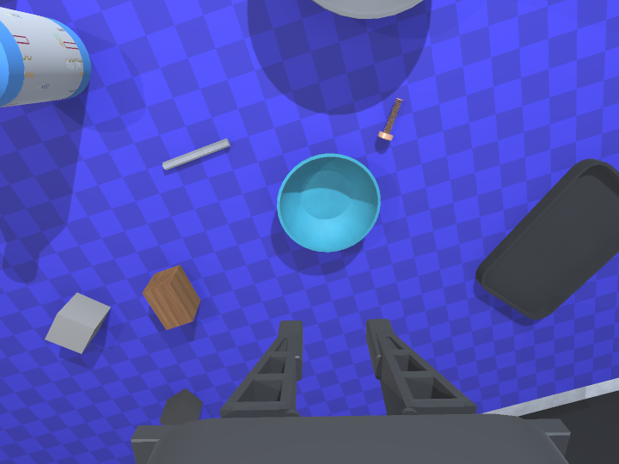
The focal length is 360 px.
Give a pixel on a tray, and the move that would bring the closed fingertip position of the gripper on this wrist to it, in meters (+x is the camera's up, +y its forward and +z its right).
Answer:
(557, 242), offset (0.035, 0.274, 0.297)

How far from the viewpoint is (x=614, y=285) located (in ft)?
1.597

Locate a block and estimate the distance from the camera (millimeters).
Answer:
(172, 297), 403 millimeters

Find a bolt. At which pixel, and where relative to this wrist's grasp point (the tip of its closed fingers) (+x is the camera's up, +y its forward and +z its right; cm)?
(390, 122), offset (16.0, 19.4, 7.1)

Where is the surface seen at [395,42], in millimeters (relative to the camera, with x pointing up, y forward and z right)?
(184, 350, 84)

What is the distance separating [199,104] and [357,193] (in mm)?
189

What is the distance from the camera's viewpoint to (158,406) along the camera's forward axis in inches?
20.67

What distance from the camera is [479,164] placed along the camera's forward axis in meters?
0.406

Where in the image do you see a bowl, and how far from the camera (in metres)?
(328, 202), 0.409 metres

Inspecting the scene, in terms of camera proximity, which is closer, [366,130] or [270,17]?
[270,17]

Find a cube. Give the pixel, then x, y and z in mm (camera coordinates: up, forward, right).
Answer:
(77, 323), at (-104, 409, -262)

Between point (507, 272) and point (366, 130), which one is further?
point (507, 272)

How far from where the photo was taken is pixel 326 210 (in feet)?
1.353

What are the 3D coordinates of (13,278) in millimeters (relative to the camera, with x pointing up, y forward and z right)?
(-55, 428, -351)

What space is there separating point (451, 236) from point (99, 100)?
0.412 meters

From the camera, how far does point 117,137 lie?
1.214 feet

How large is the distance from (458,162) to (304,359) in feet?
1.069

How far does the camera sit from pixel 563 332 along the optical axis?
20.27 inches

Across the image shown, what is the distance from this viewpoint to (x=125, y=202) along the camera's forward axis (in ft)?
1.308

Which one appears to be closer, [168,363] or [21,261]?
[21,261]

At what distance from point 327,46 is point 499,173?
0.237 metres

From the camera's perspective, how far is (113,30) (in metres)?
0.332
